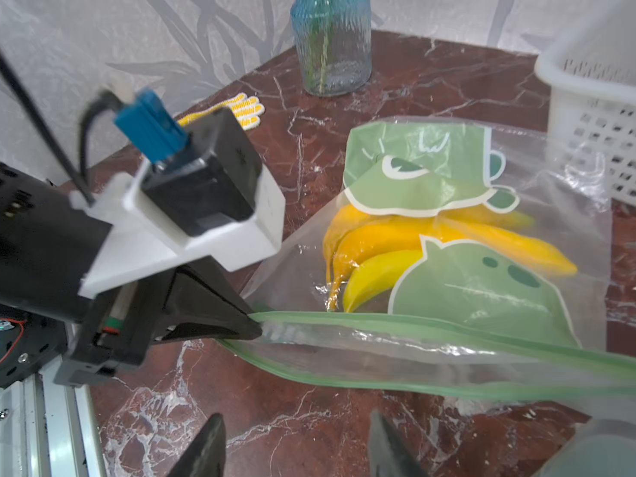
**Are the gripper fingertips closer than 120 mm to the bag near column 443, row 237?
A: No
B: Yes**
A

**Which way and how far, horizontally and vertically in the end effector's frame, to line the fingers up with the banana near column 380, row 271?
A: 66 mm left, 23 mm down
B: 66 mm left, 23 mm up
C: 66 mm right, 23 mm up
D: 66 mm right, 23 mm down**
D

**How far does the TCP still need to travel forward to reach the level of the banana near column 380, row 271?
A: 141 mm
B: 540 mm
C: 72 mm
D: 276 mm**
A

